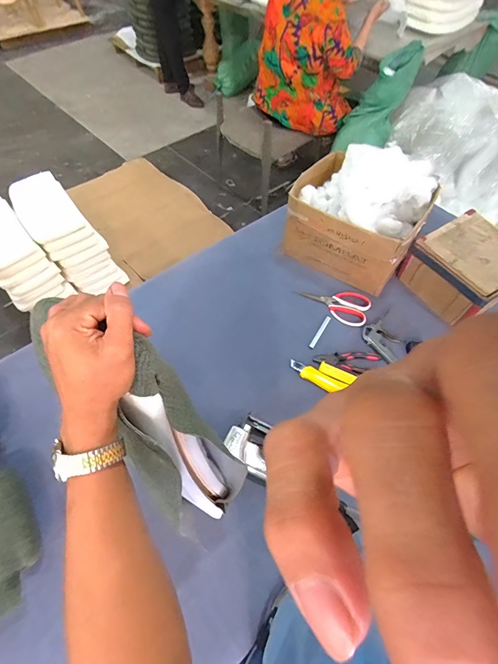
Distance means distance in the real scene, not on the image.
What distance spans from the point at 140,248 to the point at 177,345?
4.358 feet

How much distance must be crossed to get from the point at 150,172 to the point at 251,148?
746 millimetres

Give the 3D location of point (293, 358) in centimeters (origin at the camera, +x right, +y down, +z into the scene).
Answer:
(10.6, 6.3, 80.4)

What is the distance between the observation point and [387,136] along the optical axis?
188.6 centimetres

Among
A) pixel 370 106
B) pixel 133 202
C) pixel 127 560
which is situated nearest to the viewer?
pixel 127 560

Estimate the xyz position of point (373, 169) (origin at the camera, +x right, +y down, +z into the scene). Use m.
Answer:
(0.287, -0.376, 0.786)

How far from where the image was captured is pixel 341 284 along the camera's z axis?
91.3cm

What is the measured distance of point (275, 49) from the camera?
178.1 cm

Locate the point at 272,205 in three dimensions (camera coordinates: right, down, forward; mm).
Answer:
(160, -870, 2345)

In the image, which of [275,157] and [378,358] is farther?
[275,157]

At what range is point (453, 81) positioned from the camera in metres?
2.022

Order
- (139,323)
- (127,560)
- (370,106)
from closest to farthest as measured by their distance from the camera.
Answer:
(127,560), (139,323), (370,106)

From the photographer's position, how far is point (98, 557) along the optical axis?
24.8cm

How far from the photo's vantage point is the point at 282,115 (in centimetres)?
201.2

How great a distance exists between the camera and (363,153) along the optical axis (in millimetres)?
789

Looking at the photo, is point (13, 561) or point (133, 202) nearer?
point (13, 561)

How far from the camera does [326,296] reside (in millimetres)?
897

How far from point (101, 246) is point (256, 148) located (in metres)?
1.076

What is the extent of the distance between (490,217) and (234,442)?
1794mm

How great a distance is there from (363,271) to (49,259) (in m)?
1.294

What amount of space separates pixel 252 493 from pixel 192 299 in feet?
1.558

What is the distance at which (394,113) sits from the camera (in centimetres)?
189.0

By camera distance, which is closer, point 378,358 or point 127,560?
point 127,560
